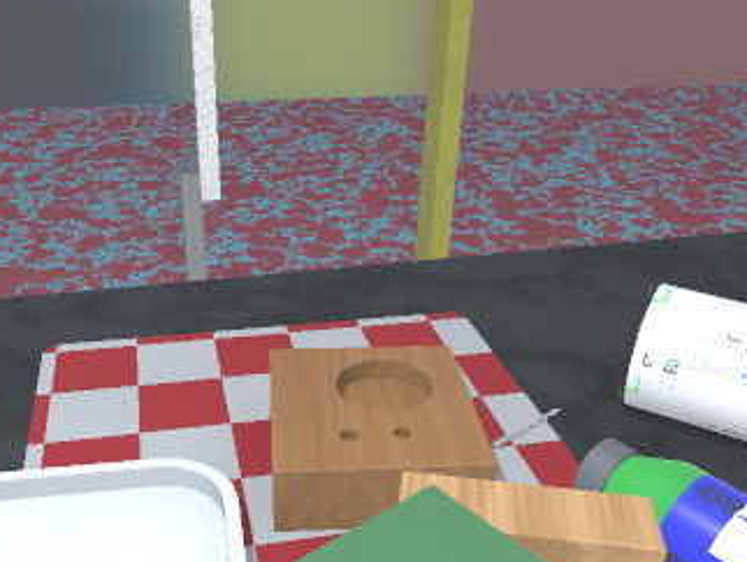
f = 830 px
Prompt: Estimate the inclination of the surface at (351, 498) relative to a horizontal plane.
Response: approx. 90°

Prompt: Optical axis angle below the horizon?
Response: approx. 25°

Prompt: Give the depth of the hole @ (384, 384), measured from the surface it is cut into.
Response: approx. 1 cm

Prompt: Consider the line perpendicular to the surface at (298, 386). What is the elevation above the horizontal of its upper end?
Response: approx. 90°

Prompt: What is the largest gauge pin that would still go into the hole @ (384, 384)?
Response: approx. 5 cm

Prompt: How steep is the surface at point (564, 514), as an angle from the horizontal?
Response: approx. 0°

